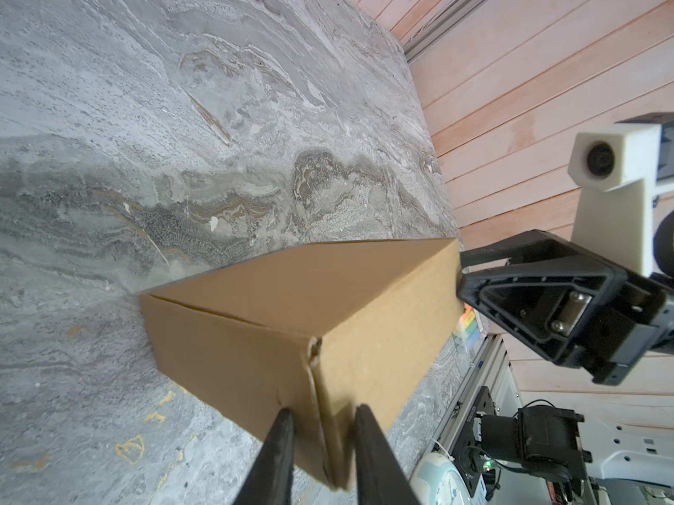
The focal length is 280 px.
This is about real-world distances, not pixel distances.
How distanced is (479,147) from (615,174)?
597mm

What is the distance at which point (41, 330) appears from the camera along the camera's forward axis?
0.15 m

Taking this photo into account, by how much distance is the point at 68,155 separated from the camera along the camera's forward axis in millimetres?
174

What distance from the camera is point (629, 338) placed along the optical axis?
0.17m

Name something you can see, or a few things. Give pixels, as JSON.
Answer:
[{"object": "box", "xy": [278, 306]}]

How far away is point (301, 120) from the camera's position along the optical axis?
0.35m

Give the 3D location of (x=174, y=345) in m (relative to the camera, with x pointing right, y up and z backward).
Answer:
(-0.089, -0.048, -0.151)

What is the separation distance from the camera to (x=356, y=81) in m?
0.48

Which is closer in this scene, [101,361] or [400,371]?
[400,371]

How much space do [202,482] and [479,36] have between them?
865mm

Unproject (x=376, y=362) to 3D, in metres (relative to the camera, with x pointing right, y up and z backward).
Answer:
(0.015, -0.039, -0.106)

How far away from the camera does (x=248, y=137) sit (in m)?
0.28

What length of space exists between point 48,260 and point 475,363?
0.66 metres

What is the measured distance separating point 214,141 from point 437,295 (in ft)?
0.74

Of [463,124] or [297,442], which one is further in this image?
[463,124]

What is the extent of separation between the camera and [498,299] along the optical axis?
7.87 inches

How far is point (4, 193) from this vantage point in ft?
0.49

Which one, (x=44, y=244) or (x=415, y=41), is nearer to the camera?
(x=44, y=244)
